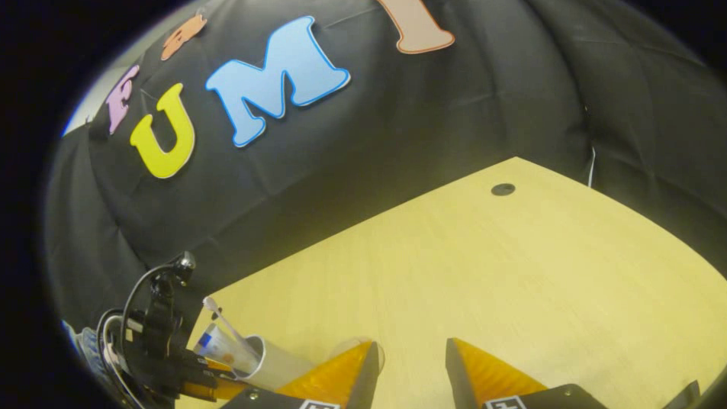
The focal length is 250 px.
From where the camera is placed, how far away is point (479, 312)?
0.816ft

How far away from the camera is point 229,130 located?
59.9 centimetres

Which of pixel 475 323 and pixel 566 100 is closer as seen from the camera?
pixel 475 323

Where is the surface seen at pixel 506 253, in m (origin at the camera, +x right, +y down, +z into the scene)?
(0.212, 0.080, 0.315)

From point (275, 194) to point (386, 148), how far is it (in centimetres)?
33.3

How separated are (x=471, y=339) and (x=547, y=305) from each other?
0.105 m

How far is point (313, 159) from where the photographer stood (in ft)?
2.050

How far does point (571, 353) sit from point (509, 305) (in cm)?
10.9

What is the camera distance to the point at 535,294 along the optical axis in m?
0.227

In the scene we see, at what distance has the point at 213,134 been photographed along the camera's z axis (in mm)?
602

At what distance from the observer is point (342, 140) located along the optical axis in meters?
0.604

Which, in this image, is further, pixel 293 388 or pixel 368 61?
pixel 368 61

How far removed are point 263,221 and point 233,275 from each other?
297 mm

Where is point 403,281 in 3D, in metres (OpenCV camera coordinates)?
(0.063, 0.139, 0.371)

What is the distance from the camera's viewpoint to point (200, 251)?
2.420ft

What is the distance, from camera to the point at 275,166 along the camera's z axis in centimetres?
63.5

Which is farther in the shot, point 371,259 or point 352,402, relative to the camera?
point 371,259
